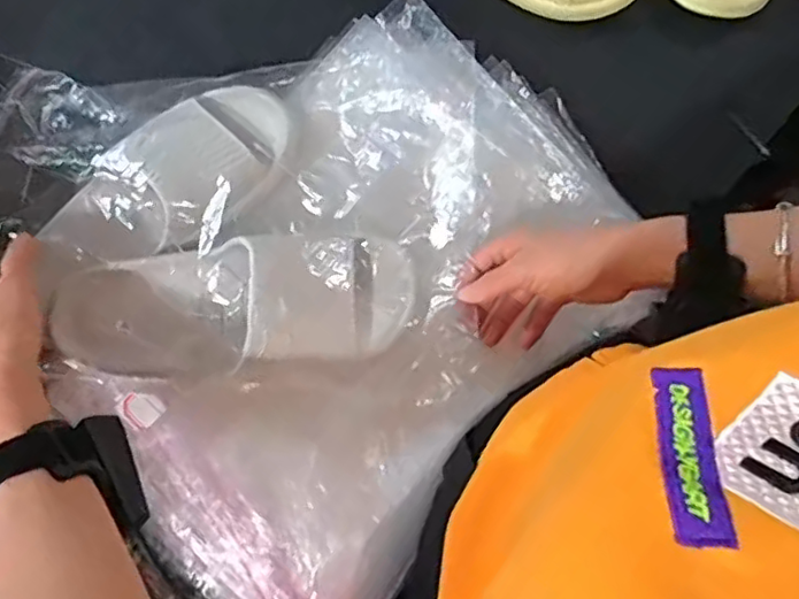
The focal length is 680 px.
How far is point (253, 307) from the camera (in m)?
0.447
